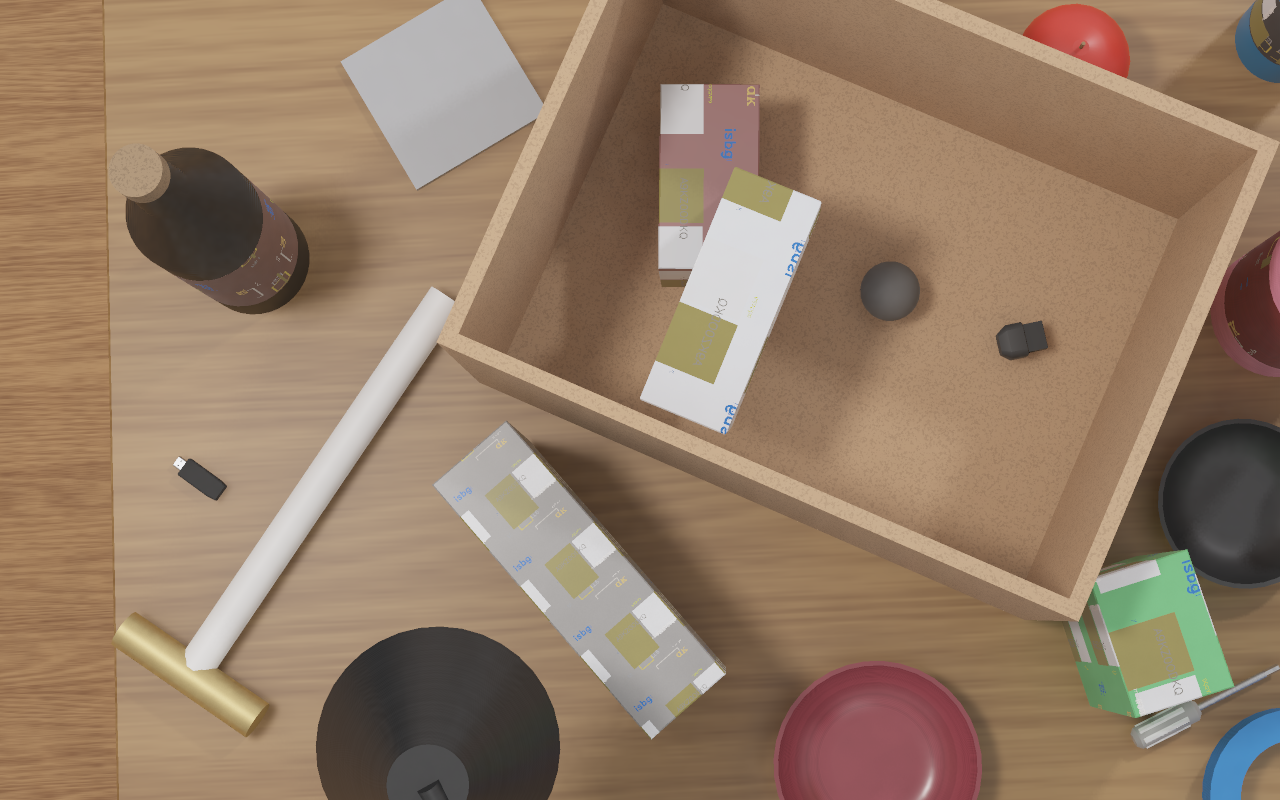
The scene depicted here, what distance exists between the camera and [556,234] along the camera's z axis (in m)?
1.45

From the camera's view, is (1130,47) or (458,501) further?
(1130,47)

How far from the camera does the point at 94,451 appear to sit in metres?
2.21

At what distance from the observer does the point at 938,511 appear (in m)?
1.43

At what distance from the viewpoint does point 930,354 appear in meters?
1.44

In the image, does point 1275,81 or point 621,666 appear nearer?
point 621,666

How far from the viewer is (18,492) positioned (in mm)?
2206

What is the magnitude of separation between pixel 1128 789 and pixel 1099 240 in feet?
1.21

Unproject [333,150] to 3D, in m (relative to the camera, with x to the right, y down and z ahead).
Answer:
(-0.212, -0.172, 1.477)

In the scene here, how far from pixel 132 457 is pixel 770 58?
1.691ft

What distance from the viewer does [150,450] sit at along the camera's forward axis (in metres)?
1.46

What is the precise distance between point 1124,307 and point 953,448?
15.0 cm

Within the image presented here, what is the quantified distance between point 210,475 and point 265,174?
21.1cm

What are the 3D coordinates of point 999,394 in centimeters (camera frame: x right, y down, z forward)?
(24.2, -0.4, 144.0)

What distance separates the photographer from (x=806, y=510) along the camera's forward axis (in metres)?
1.29

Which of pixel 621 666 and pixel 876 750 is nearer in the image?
pixel 621 666

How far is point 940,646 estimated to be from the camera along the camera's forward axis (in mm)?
1428

